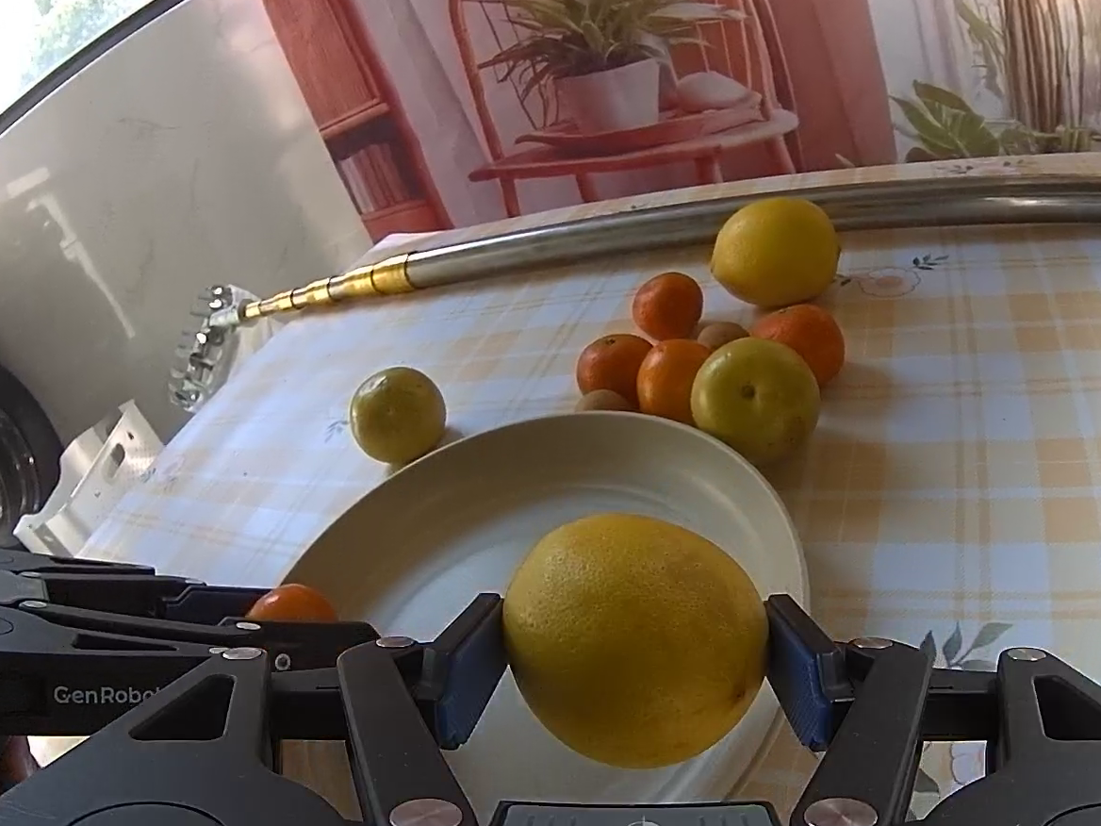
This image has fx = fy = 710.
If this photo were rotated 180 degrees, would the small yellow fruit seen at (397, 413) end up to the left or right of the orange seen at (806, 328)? Right
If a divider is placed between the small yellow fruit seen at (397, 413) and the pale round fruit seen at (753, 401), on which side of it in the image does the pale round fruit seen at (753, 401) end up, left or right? Right
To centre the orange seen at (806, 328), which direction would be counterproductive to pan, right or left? Left
